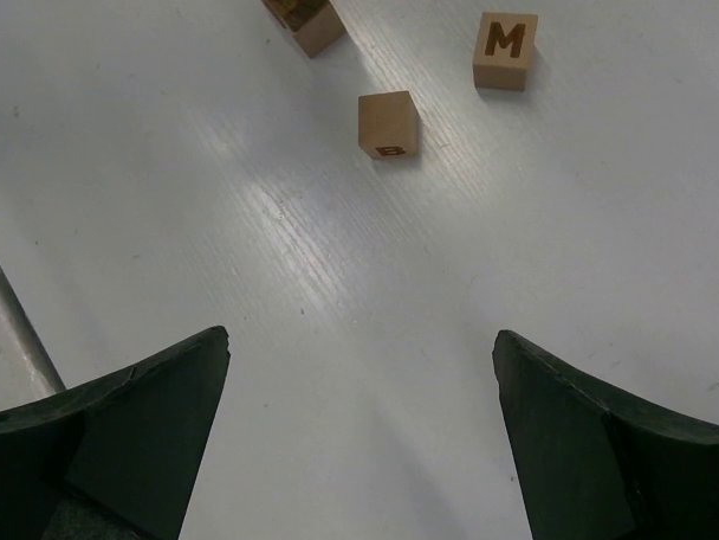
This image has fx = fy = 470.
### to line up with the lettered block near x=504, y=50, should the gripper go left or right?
right

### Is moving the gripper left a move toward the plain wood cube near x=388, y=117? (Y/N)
N

